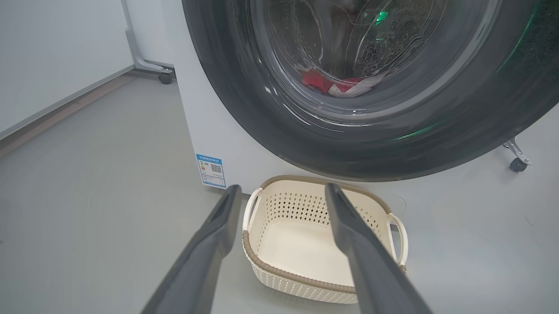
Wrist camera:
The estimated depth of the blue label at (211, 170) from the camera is 0.533 metres.
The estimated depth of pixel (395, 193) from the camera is 0.477 metres.
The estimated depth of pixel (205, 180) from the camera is 0.559 metres.
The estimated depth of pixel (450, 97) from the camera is 0.288 metres.
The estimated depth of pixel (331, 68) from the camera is 0.363 metres.
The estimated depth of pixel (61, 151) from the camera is 0.540 metres.
